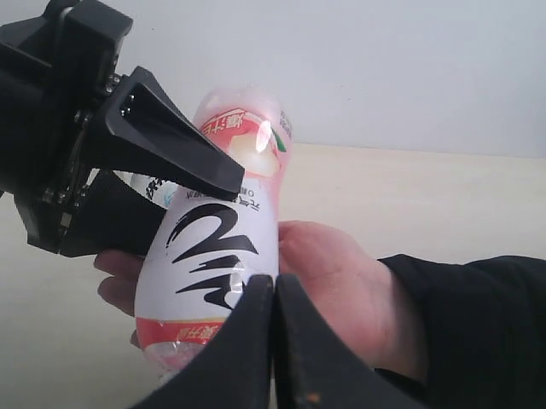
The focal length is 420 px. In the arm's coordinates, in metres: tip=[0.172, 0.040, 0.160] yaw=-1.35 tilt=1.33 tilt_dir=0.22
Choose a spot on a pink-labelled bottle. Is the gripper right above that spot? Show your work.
Pink-labelled bottle: pixel (217, 239)
Where the gripper would land: below the image
Offset right in the image ≈ -0.019 m
Offset up in the image ≈ 0.041 m
Image right, in the arm's axes = (cos(yaw), sin(yaw)) = (cos(-1.35), sin(-1.35)) = (0.219, -0.976)
Image up, in the arm's axes = (-sin(yaw), cos(yaw)) = (0.976, 0.219)
Move = offset right × image right + offset up × image up = -0.019 × (0.219, -0.976) + 0.041 × (0.976, 0.219) = (0.036, 0.028) m
Target = tip + move = (0.172, 0.040) + (0.036, 0.028) = (0.208, 0.068) m
Distance to move = √(0.036² + 0.028²) = 0.046 m
Lined up (within 0.02 m)? 0.046 ≥ 0.02, so no
